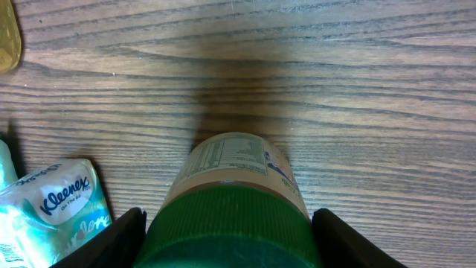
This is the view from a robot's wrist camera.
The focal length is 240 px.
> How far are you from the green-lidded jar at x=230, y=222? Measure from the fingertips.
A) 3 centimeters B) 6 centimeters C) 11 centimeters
A)
